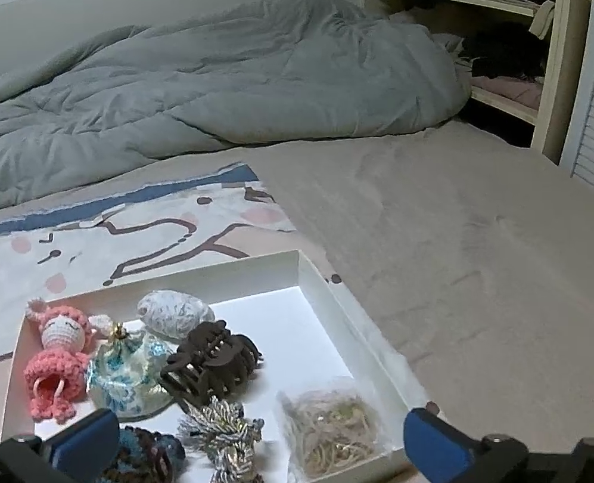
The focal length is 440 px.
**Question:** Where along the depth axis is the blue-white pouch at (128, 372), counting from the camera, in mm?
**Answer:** The blue-white pouch at (128, 372) sits about 365 millimeters away.

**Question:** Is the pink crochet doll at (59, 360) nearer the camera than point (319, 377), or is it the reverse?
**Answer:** The pink crochet doll at (59, 360), it seems.

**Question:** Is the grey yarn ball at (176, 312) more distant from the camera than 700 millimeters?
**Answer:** No.

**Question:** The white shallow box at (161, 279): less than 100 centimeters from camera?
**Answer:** Yes.

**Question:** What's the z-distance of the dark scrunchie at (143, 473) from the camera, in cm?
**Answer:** The camera is 25.1 centimeters from the dark scrunchie at (143, 473).

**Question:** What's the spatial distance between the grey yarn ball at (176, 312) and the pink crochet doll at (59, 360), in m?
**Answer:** My estimate is 0.123 meters.

